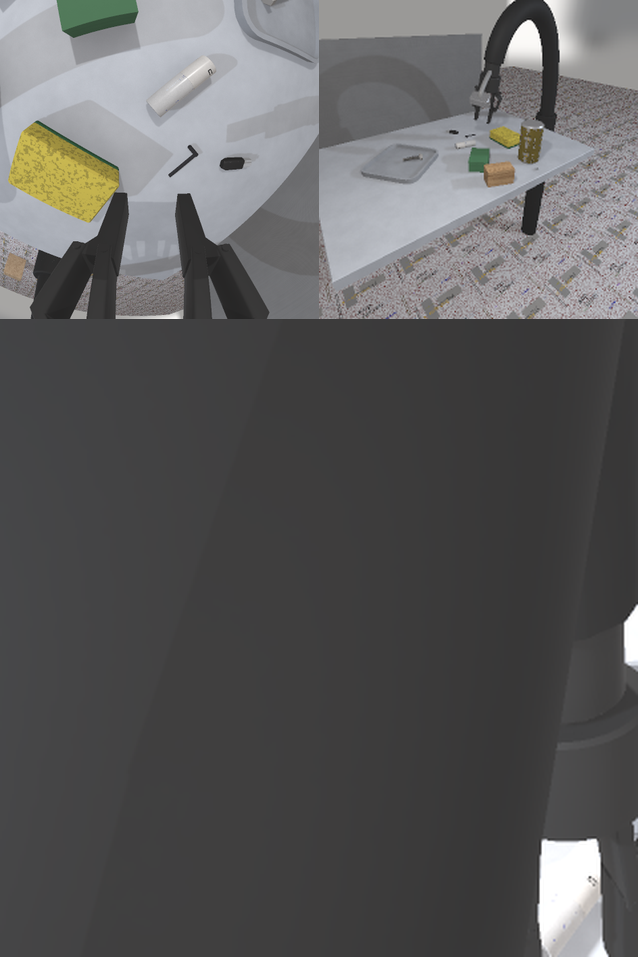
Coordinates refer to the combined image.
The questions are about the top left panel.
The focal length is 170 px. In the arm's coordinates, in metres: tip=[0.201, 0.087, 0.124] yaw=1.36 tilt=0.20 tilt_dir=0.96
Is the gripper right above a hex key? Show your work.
Hex key: pixel (185, 161)
Going straight down, the gripper lands at: (140, 159)
Gap right in the image ≈ 0.051 m
Gap up in the image ≈ -0.006 m
Image right, in the arm's axes = (cos(yaw), sin(yaw)) = (cos(1.36), sin(1.36)) = (0.209, 0.978)
Image up, in the arm's axes = (-sin(yaw), cos(yaw)) = (-0.978, 0.209)
Move = gap right × image right + gap up × image up = 0.051 × (0.209, 0.978) + (-0.006) × (-0.978, 0.209) = (0.017, 0.049) m
New position = tip + move = (0.201, 0.087) + (0.017, 0.049) = (0.218, 0.136) m
Distance to move = √(0.017² + 0.049²) = 0.052 m
Lined up (within 0.02 m)? 0.052 ≥ 0.02, so no
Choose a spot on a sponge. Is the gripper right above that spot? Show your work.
Sponge: pixel (62, 172)
Going straight down, the gripper lands at: (140, 159)
Gap right in the image ≈ -0.077 m
Gap up in the image ≈ 0.011 m (as if seen from straight overhead; perspective puts the point's pixel below the landing spot)
Image right, in the arm's axes = (cos(yaw), sin(yaw)) = (cos(1.36), sin(1.36)) = (0.209, 0.978)
Image up, in the arm's axes = (-sin(yaw), cos(yaw)) = (-0.978, 0.209)
Move = gap right × image right + gap up × image up = -0.077 × (0.209, 0.978) + 0.011 × (-0.978, 0.209) = (-0.027, -0.073) m
New position = tip + move = (0.201, 0.087) + (-0.027, -0.073) = (0.174, 0.014) m
Distance to move = √((-0.027)² + (-0.073)²) = 0.078 m
Lined up (within 0.02 m)? 0.078 ≥ 0.02, so no
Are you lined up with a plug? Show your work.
Plug: pixel (235, 163)
Going straight down, the gripper lands at: (140, 159)
Gap right in the image ≈ 0.119 m
Gap up in the image ≈ -0.011 m
Image right, in the arm's axes = (cos(yaw), sin(yaw)) = (cos(1.36), sin(1.36)) = (0.209, 0.978)
Image up, in the arm's axes = (-sin(yaw), cos(yaw)) = (-0.978, 0.209)
Move = gap right × image right + gap up × image up = 0.119 × (0.209, 0.978) + (-0.011) × (-0.978, 0.209) = (0.036, 0.114) m
New position = tip + move = (0.201, 0.087) + (0.036, 0.114) = (0.237, 0.201) m
Distance to move = √(0.036² + 0.114²) = 0.120 m
Lined up (within 0.02 m)? 0.120 ≥ 0.02, so no
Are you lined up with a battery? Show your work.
Battery: pixel (181, 85)
Going straight down, the gripper lands at: (140, 159)
Gap right in the image ≈ 0.034 m
Gap up in the image ≈ 0.081 m
Image right, in the arm's axes = (cos(yaw), sin(yaw)) = (cos(1.36), sin(1.36)) = (0.209, 0.978)
Image up, in the arm's axes = (-sin(yaw), cos(yaw)) = (-0.978, 0.209)
Move = gap right × image right + gap up × image up = 0.034 × (0.209, 0.978) + 0.081 × (-0.978, 0.209) = (-0.072, 0.050) m
New position = tip + move = (0.201, 0.087) + (-0.072, 0.050) = (0.129, 0.137) m
Distance to move = √((-0.072)² + 0.050²) = 0.088 m
Lined up (within 0.02 m)? 0.088 ≥ 0.02, so no
